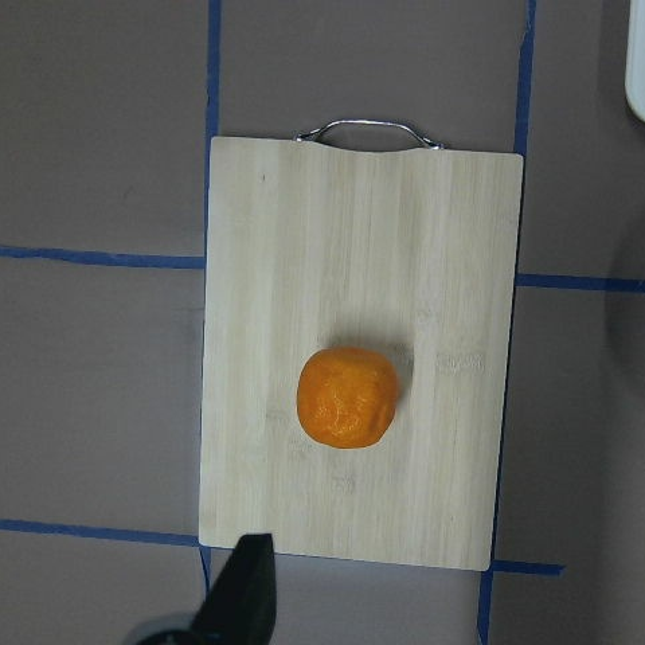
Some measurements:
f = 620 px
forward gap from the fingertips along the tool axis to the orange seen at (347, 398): 27.4 centimeters
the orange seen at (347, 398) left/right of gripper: left
